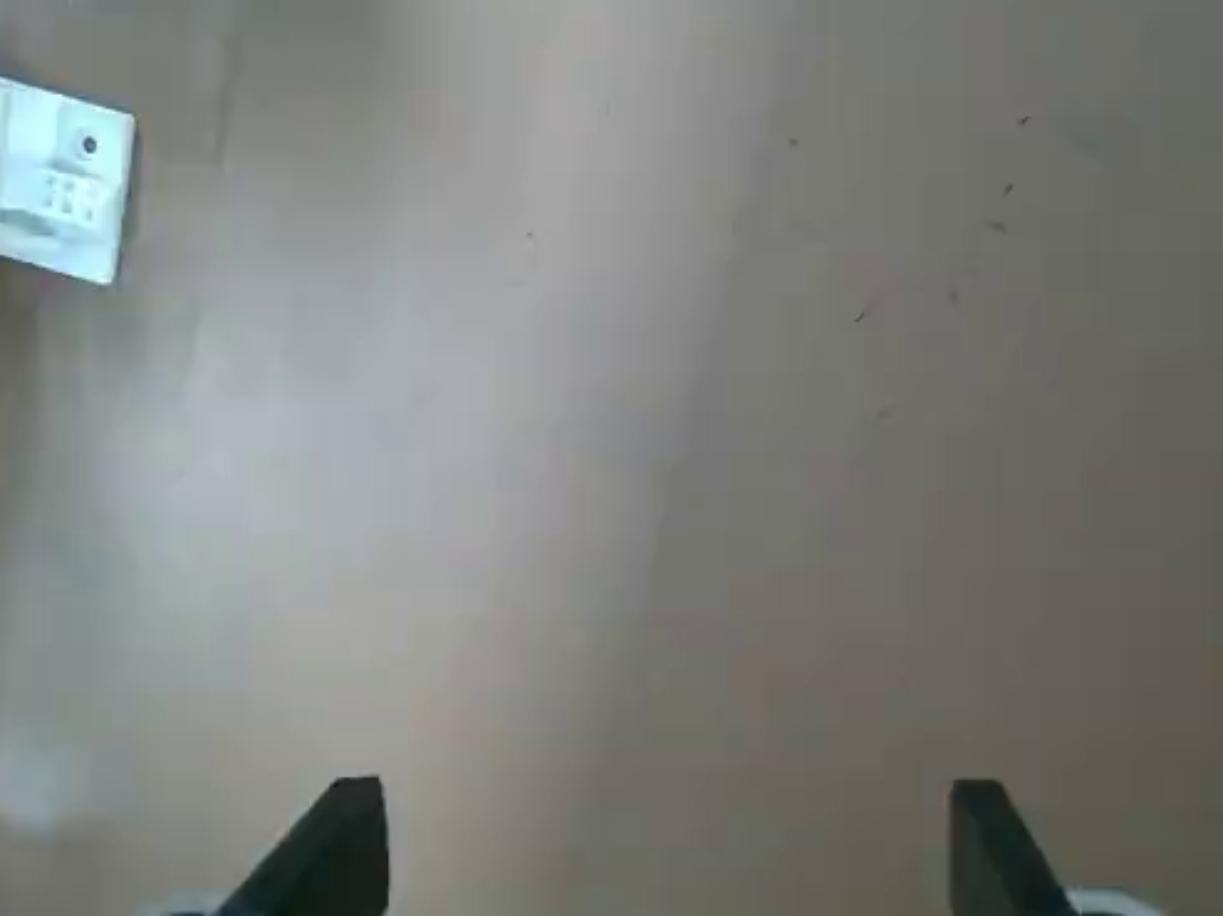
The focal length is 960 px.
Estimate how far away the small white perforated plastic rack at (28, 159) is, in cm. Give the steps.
True span ~ 9.7 cm
Edges: (3, 255), (43, 91)
Span in pixels = sqrt((43 - 3)**2 + (255 - 91)**2) = 169 px
Distance from the camera = focal length * true span / span in pixels = 960 * 9.7 / 169 = 55.1 cm
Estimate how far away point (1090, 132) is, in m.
0.51
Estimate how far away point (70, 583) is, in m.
0.61
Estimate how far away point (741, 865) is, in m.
0.61
